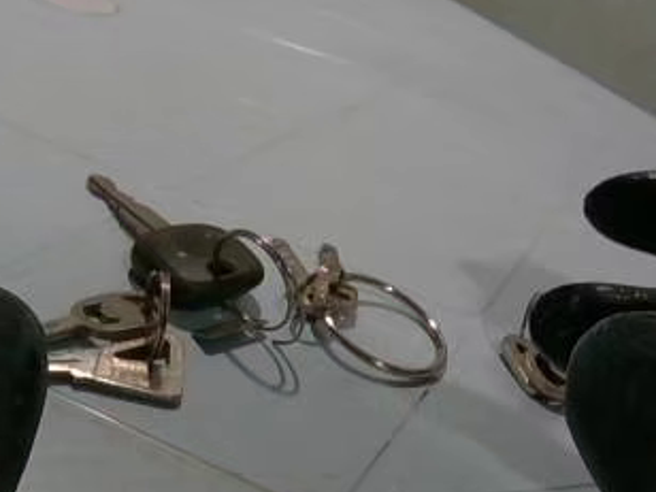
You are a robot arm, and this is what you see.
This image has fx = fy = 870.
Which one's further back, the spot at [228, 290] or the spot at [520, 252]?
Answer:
the spot at [520, 252]
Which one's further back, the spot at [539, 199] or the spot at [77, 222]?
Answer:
the spot at [539, 199]
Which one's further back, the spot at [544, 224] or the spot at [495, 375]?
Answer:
the spot at [544, 224]
